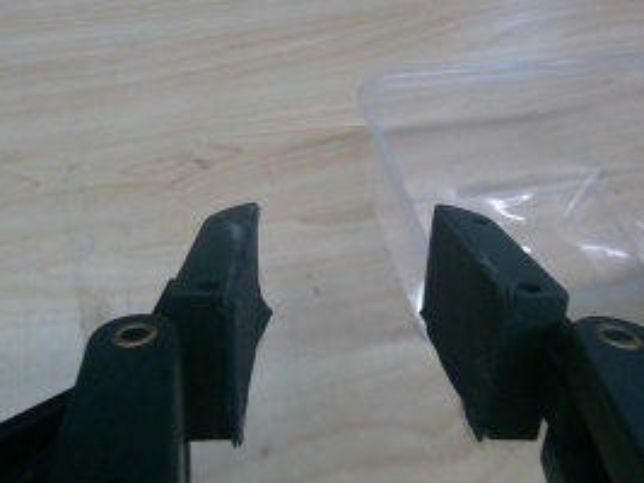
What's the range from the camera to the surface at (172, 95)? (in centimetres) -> 28.9
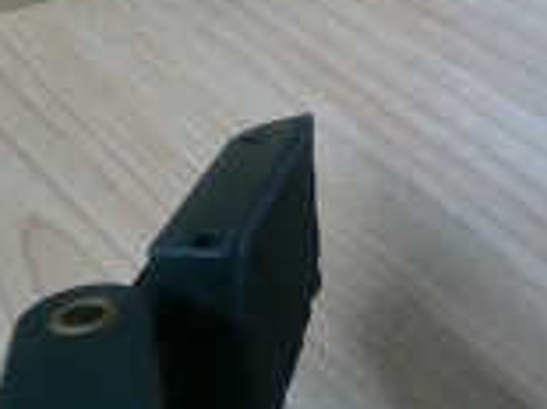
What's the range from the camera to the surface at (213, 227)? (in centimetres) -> 7.4
